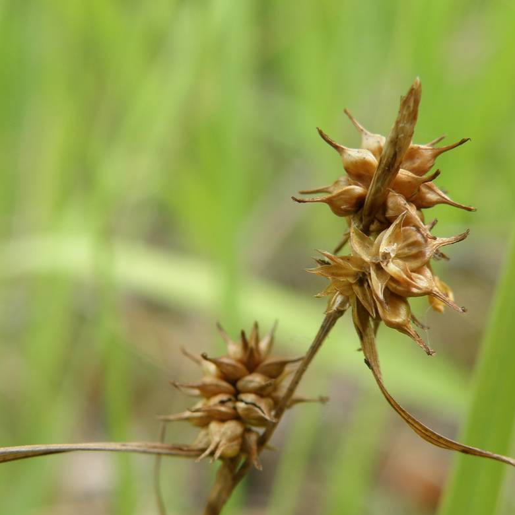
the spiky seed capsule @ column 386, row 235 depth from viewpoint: 7 centimeters.
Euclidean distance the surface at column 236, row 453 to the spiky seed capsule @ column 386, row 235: 2 centimeters.
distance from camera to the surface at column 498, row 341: 10 centimeters.
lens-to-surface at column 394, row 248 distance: 7 centimeters.
